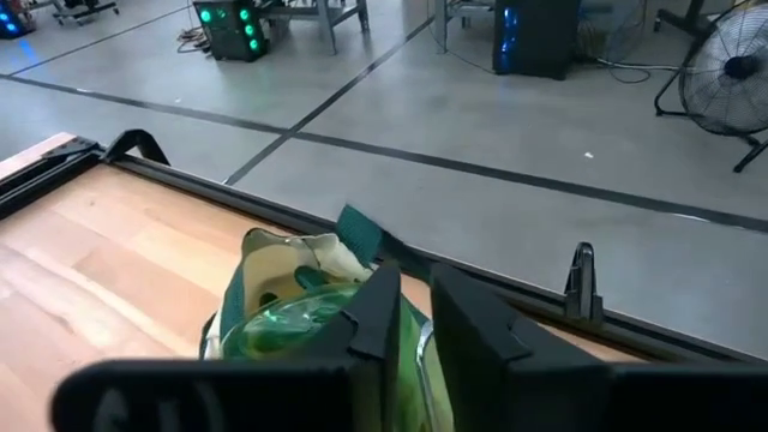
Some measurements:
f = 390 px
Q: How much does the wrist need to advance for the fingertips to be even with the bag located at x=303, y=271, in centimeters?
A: 10.6
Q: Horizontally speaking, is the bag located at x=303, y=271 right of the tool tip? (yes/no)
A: no
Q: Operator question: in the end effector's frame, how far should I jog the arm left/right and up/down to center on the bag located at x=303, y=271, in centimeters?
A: 5.7 to the left, 5.6 down
